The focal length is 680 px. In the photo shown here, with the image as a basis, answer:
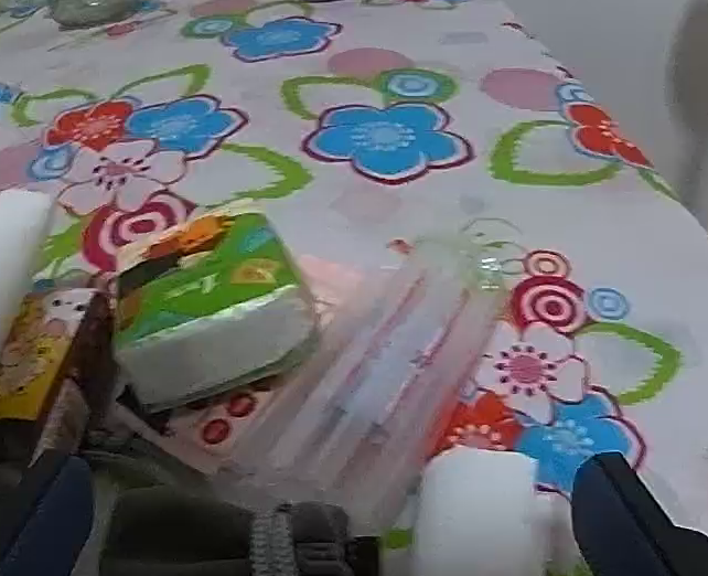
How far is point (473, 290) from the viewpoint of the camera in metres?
0.207

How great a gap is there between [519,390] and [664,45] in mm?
689

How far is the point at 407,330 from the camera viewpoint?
189 mm

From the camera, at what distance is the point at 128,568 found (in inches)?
4.82

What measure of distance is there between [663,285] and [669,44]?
0.626 m

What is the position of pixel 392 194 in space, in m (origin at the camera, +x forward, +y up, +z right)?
(0.283, 0.039, 0.016)

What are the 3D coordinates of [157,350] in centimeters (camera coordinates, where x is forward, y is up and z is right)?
(17.1, -1.6, -5.1)

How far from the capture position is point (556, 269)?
0.241 meters

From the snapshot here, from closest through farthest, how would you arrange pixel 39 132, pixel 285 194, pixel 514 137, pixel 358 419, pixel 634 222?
pixel 358 419
pixel 634 222
pixel 285 194
pixel 514 137
pixel 39 132

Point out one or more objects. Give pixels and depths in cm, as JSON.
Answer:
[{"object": "flowered sheet", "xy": [371, 139], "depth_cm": 32.1}]

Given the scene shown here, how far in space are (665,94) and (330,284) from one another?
70.3cm

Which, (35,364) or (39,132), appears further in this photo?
(39,132)

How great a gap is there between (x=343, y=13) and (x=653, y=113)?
1.578ft

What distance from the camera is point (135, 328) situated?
174mm

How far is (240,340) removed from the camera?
0.580 feet

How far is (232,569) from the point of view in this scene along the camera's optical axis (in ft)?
0.396

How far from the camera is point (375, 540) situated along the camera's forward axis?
13.7 centimetres

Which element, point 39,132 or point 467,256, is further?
point 39,132
